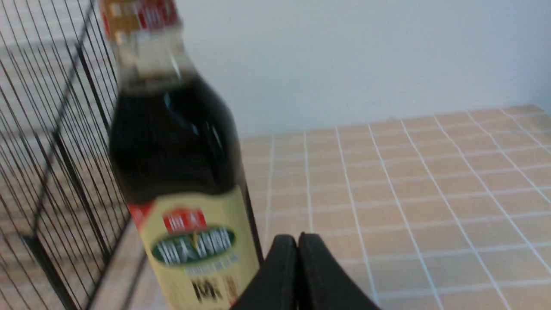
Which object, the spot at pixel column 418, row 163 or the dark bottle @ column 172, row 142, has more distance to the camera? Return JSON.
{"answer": "spot at pixel column 418, row 163"}
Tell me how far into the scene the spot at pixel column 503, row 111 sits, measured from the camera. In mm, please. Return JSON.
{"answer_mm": 597}
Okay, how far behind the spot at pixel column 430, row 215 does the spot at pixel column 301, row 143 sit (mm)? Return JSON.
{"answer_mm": 176}
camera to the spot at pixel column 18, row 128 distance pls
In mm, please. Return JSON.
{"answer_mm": 612}
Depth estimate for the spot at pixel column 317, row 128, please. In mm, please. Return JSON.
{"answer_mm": 628}
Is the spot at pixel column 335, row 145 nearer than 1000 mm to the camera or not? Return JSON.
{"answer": true}
